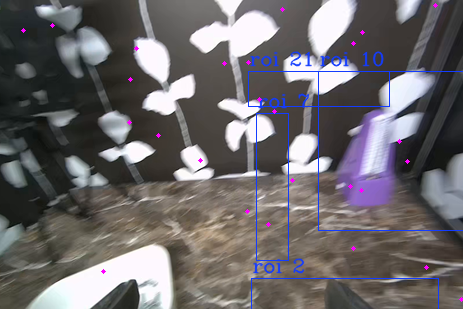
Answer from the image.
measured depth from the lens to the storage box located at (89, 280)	14.6 inches
